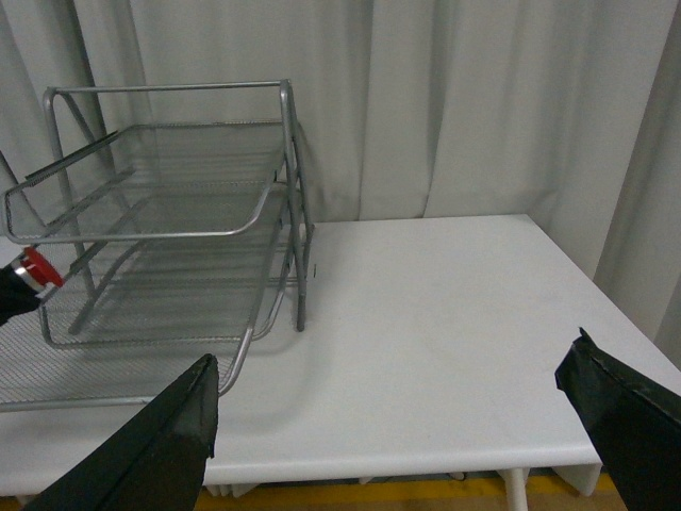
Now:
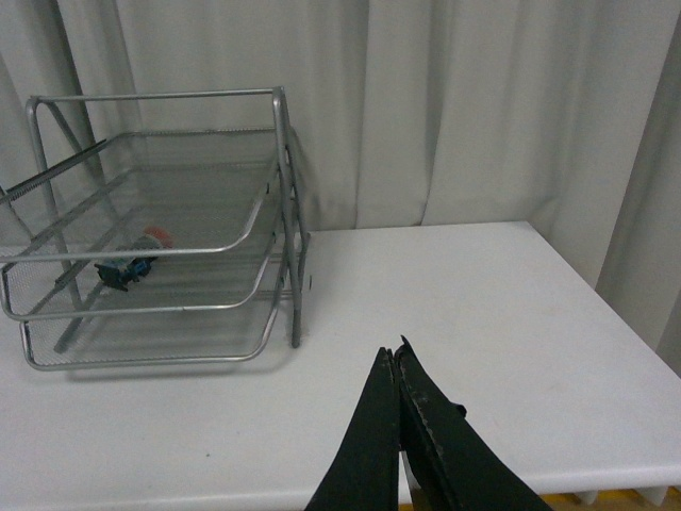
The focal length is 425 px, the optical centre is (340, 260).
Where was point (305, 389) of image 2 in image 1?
[310, 369]
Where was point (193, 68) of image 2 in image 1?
[202, 62]
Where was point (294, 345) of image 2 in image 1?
[298, 329]
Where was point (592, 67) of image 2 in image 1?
[591, 62]
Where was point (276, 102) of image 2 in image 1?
[283, 94]
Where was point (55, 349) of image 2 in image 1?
[70, 331]
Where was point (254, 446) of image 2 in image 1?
[261, 421]
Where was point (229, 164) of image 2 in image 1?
[236, 156]
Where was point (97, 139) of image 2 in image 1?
[108, 131]
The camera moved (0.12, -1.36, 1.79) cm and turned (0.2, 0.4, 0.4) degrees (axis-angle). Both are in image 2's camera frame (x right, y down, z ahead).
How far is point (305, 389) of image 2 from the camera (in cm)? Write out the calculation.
Match in image 1: (310, 369)
Lens distortion: small
Without the rotation = (310, 369) rotated by (-0.2, -0.4, -0.4) degrees = (308, 371)
Disparity in y = 371 - 389 = -18 px
Pixels from centre = 371 - 260 = 111 px
Depth = (focal length · move down - pixels from centre · move ahead) / disparity = (425 · (-1.36) - 111 · 1.79) / (-18) = (-578 - 198.69) / (-18) = -776.69 / (-18) = 43.1 cm
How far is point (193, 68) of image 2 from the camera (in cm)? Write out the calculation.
Match in image 1: (202, 62)
Lens distortion: small
Without the rotation = (202, 62) rotated by (-0.2, -0.4, -0.4) degrees = (198, 64)
Disparity in x = 198 - 193 = 5 px, too small to triangulate
Estimated depth ≈ 57.0 cm
